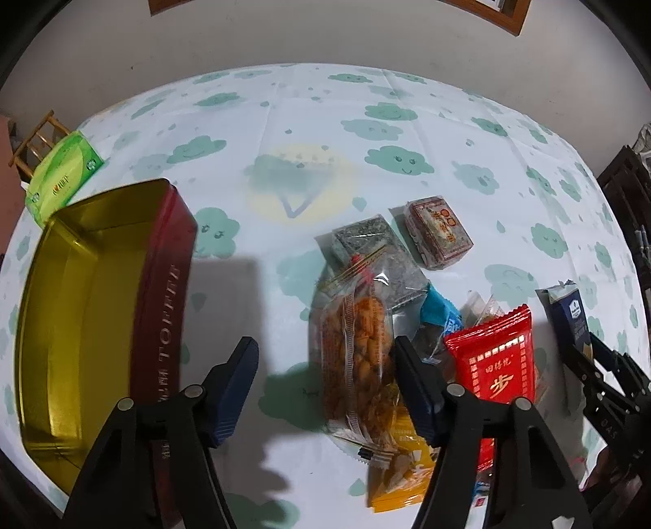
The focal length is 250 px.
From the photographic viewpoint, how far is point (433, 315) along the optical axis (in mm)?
131

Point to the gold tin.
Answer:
(81, 285)

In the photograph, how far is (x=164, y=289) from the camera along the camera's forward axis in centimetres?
12.6

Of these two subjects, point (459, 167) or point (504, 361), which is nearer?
point (504, 361)

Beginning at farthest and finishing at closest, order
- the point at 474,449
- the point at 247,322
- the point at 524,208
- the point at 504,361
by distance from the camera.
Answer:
1. the point at 524,208
2. the point at 247,322
3. the point at 504,361
4. the point at 474,449

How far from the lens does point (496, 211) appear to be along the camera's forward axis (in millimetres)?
199

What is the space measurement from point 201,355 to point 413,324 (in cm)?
13.8

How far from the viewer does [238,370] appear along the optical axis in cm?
8.4

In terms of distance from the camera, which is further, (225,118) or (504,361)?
(225,118)

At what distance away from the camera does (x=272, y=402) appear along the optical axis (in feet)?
0.43

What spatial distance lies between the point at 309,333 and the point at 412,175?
0.546 ft

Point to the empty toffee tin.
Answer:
(81, 309)

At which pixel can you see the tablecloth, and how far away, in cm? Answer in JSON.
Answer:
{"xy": [309, 122], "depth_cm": 23.4}

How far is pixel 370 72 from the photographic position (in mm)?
313

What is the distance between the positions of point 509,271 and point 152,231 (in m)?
0.27

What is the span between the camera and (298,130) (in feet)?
0.75

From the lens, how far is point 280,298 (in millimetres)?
158

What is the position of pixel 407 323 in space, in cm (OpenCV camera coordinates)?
(5.4, 3.0, 15.5)

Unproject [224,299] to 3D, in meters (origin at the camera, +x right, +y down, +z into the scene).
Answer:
(-0.066, 0.015, 0.156)

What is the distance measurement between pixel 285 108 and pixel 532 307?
332 millimetres
